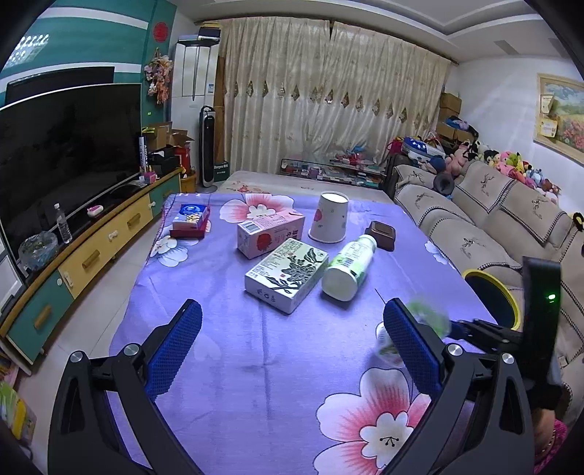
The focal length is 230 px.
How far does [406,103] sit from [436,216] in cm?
181.0

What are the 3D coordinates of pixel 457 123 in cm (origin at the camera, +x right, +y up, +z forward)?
(194.8, 136.3, 179.6)

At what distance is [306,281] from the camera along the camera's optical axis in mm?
291

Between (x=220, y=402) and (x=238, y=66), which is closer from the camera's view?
(x=220, y=402)

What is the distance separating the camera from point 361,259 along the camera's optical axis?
0.308 m

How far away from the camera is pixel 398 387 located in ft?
0.639

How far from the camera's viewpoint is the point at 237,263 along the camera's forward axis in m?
0.350

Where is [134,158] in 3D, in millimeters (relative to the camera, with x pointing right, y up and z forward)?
(-1351, 713, 1511)

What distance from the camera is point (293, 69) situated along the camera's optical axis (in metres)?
2.180

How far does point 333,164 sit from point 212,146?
1.456m

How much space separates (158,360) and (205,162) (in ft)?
8.284

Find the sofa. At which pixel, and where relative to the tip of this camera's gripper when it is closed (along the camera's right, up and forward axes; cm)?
[475,227], offset (138.3, 13.6, 112.4)

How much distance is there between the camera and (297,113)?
2.532 m

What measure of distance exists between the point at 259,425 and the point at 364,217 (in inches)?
18.82

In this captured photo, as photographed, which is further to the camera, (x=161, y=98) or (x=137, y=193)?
(x=161, y=98)

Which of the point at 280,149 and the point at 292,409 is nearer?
the point at 292,409

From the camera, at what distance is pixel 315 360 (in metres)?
0.226

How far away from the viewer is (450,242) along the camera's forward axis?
1182mm
